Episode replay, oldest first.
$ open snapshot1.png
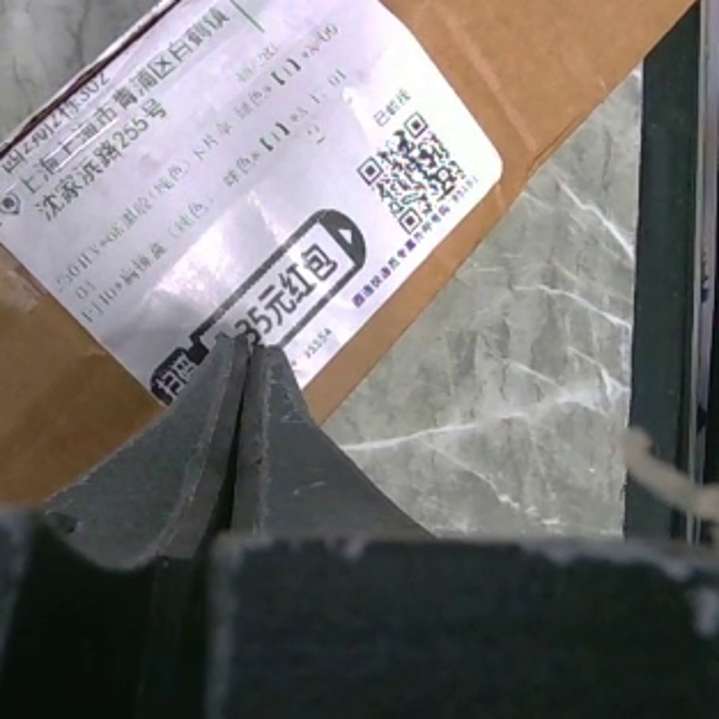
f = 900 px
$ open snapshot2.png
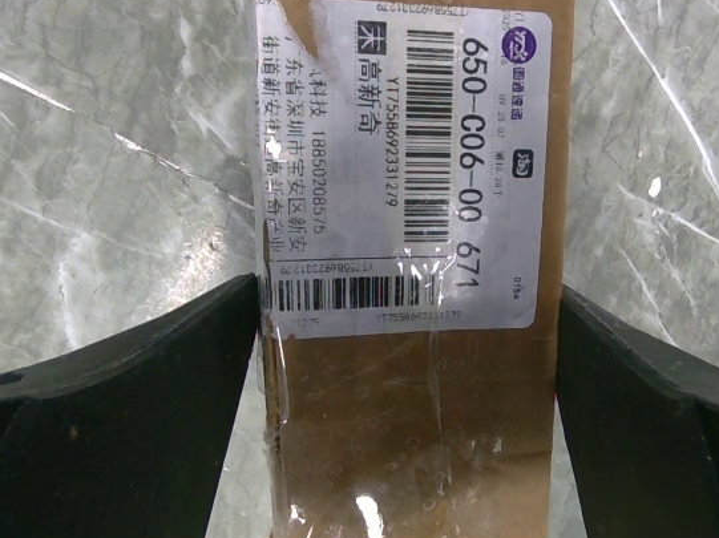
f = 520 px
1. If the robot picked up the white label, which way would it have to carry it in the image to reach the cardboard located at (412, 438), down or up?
Down.
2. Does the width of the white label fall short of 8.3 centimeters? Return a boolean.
True
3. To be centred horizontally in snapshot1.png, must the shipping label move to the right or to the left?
Right.
